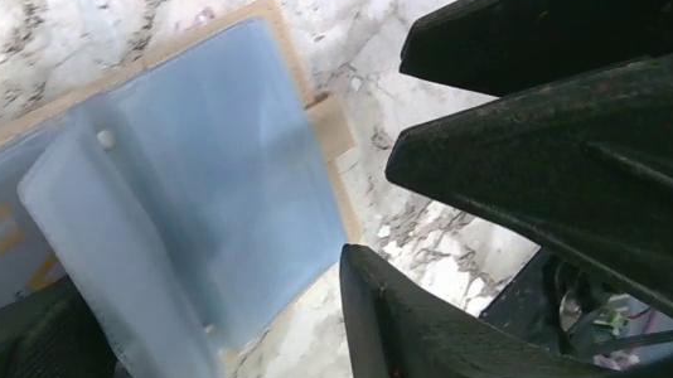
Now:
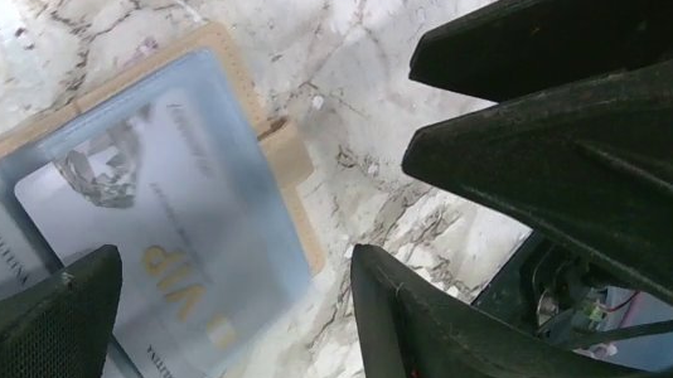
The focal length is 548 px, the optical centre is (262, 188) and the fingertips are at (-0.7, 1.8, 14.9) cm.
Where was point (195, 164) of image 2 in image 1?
[248, 127]
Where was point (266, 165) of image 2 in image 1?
[311, 134]
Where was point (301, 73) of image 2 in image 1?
[341, 55]
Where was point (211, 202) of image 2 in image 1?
[260, 165]
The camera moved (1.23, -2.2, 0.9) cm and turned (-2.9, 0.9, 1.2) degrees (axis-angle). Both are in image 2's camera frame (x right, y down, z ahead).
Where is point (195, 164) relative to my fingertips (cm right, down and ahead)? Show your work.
Same point in image 1: (248, 127)
Lens distortion: small
With the camera's turn undone = (248, 127) rotated by (2.9, -0.9, -1.2) degrees = (238, 99)
Parallax in y = 99 - 164 = -65 px
Pixels from centre = 99 - 188 = -89 px
Depth = (focal length × move down - pixels from centre × move ahead) / parallax = (548 × (-2.2) - (-89) × 0.9) / (-65) = (-1205.6 - (-80.1)) / (-65) = -1125.5 / (-65) = 17.3 cm
Right of the camera = (x - centre x) × depth / focal length = (195 - 262) × 17.3 / 548 = -2.1 cm
Down from the camera = (y - centre y) × depth / focal length = (164 - 188) × 17.3 / 548 = -0.8 cm
Offset = (right, down, depth) - fingertips = (-2.1, -0.8, 17.3) - (-0.7, 1.8, 14.9) = (-1.4, -2.6, 2.4) cm
Would the fingertips close on that exact spot? no
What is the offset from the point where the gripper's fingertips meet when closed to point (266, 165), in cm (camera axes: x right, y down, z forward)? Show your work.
Same point in image 1: (311, 134)
Lens distortion: small
With the camera's turn undone = (311, 134) rotated by (2.9, -0.9, -1.2) degrees = (301, 105)
Parallax in y = 105 - 165 = -60 px
Pixels from centre = 105 - 188 = -83 px
Depth = (focal length × move down - pixels from centre × move ahead) / parallax = (548 × (-2.2) - (-83) × 0.9) / (-60) = (-1205.6 - (-74.7)) / (-60) = -1130.9 / (-60) = 18.8 cm
Right of the camera = (x - centre x) × depth / focal length = (266 - 262) × 18.8 / 548 = 0.1 cm
Down from the camera = (y - centre y) × depth / focal length = (165 - 188) × 18.8 / 548 = -0.8 cm
Offset = (right, down, depth) - fingertips = (0.1, -0.8, 18.8) - (-0.7, 1.8, 14.9) = (0.8, -2.6, 3.9) cm
Would the fingertips close on that exact spot? no
